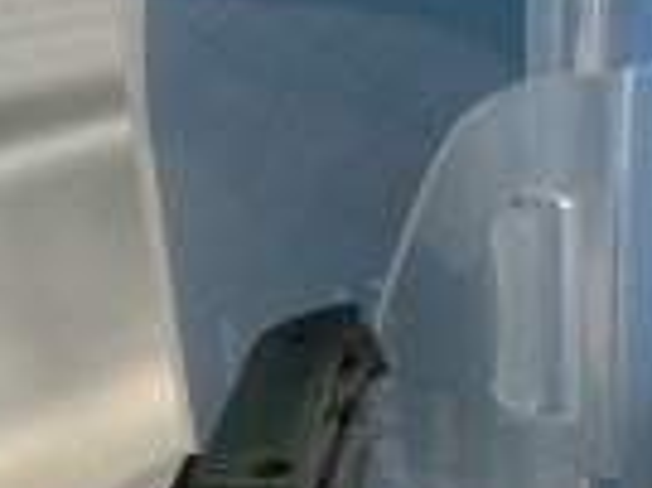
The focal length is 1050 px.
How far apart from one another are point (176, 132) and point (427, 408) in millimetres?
45

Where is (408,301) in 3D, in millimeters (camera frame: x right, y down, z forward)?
(8, 6, 104)

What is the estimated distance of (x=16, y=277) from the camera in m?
0.22

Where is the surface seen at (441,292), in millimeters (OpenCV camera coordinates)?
(11, 5, 101)

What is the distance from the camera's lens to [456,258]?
0.10 metres

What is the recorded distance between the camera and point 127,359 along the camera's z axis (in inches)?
8.53

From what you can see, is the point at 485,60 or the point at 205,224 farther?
the point at 205,224

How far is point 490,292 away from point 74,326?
137mm

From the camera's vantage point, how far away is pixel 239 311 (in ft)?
0.43

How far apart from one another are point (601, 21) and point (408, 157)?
0.03 metres

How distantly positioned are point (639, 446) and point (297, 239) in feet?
0.15

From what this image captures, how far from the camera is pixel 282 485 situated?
0.07 m

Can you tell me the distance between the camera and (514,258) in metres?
0.09

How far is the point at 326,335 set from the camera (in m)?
0.10

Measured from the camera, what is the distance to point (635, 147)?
8.5 centimetres

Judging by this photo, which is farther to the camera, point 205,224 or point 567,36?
point 205,224

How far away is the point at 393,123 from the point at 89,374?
12.5 cm

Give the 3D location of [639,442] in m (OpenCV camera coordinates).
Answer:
(0.029, 0.018, 0.092)

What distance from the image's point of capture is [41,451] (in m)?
0.19
